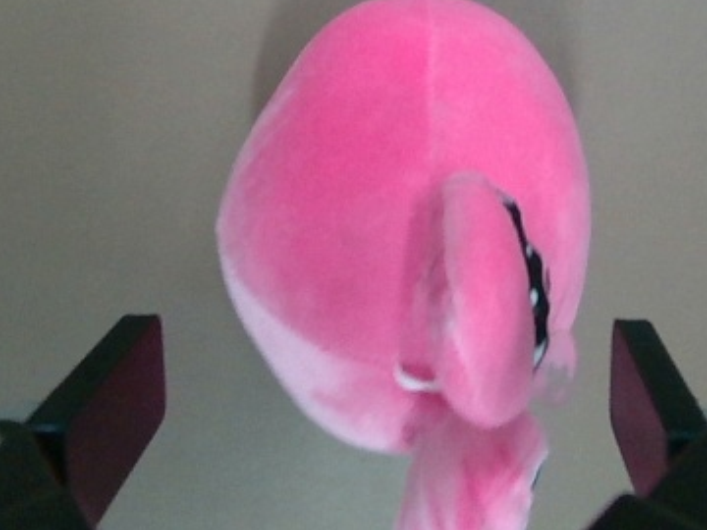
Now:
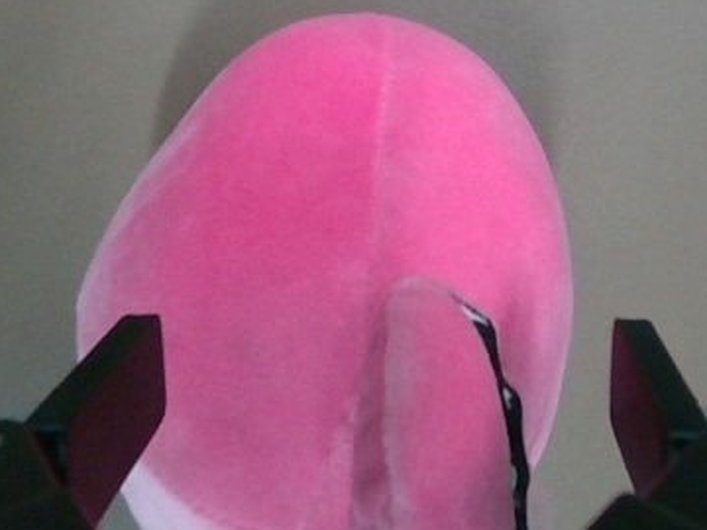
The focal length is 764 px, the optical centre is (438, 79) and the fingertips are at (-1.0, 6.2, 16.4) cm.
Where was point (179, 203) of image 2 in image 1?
[289, 144]
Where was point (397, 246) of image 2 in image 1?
[449, 160]
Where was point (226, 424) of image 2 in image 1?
[340, 288]
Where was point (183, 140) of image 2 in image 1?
[285, 98]
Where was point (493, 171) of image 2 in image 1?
[520, 105]
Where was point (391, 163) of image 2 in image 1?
[441, 103]
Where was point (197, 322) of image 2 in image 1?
[313, 222]
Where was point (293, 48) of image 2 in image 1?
[360, 23]
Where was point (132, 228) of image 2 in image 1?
[255, 165]
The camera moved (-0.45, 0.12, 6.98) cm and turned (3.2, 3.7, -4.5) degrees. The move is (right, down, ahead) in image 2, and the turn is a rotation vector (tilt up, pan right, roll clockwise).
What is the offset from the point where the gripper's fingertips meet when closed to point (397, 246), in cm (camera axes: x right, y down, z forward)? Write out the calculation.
In image 1: (449, 160)
Lens distortion: small
With the camera's turn undone = (449, 160) rotated by (-3.2, -3.7, 4.5) degrees = (391, 202)
Parallax in y = 202 − 246 = -44 px
Pixels from centre = 202 − 79 = 123 px
Depth = (focal length × move down − pixels from centre × move ahead) ÷ parallax = (764 × 0.12 − 123 × 6.98) ÷ (-44) = (91.68 − 858.54) ÷ (-44) = -766.86 ÷ (-44) = 17.4 cm
Right of the camera = (x − centre x) × depth ÷ focal length = (397 − 438) × 17.4 ÷ 764 = -0.9 cm
Down from the camera = (y − centre y) × depth ÷ focal length = (246 − 79) × 17.4 ÷ 764 = 3.8 cm
Offset = (right, down, depth) − fingertips = (-0.9, 3.8, 17.4) − (-1.0, 6.2, 16.4) = (0.1, -2.4, 1.0) cm
If I closed now, would that point be between the fingertips? no
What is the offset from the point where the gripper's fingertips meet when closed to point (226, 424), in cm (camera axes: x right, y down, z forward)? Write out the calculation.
In image 1: (340, 288)
Lens distortion: small
With the camera's turn undone = (340, 288) rotated by (-3.2, -3.7, 4.5) degrees = (269, 327)
Parallax in y = 327 − 424 = -97 px
Pixels from centre = 327 − 79 = 248 px
Depth = (focal length × move down − pixels from centre × move ahead) ÷ parallax = (764 × 0.12 − 248 × 6.98) ÷ (-97) = (91.68 − 1731.04) ÷ (-97) = -1639.36 ÷ (-97) = 16.9 cm
Right of the camera = (x − centre x) × depth ÷ focal length = (226 − 438) × 16.9 ÷ 764 = -4.7 cm
Down from the camera = (y − centre y) × depth ÷ focal length = (424 − 79) × 16.9 ÷ 764 = 7.6 cm
Offset = (right, down, depth) − fingertips = (-4.7, 7.6, 16.9) − (-1.0, 6.2, 16.4) = (-3.7, 1.4, 0.5) cm
If I closed now, would that point be between the fingertips? maybe
